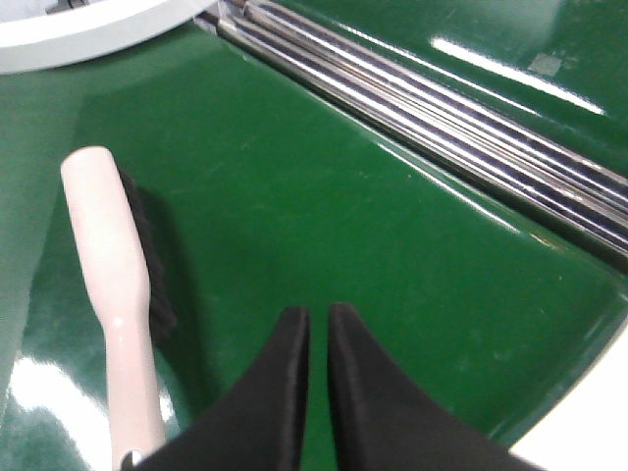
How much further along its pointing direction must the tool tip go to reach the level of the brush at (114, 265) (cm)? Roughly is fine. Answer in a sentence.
The approach-axis offset between the TCP and the brush at (114, 265) is 17 centimetres.
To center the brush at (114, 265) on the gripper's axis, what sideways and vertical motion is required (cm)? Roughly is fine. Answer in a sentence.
The in-plane displacement from the gripper axis to the brush at (114, 265) amounts to 12 centimetres left and 6 centimetres down.
